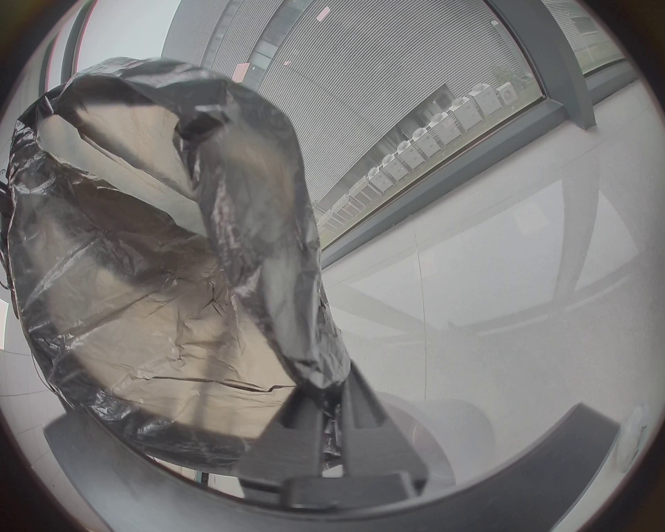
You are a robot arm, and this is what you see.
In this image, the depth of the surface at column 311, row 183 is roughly 0.665 m.
